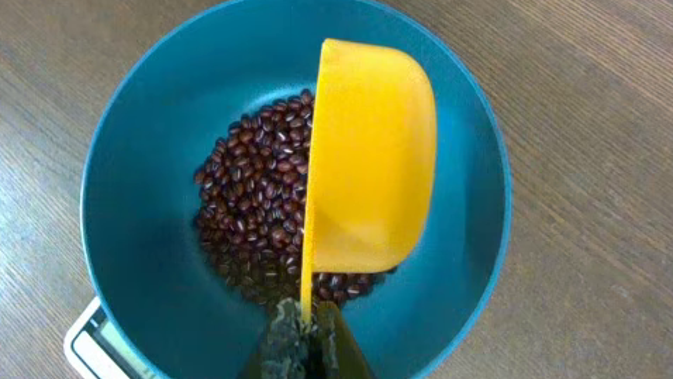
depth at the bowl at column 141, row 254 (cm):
20
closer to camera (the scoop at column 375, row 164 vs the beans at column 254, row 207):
scoop
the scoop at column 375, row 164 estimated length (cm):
5
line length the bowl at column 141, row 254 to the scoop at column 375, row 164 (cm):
14
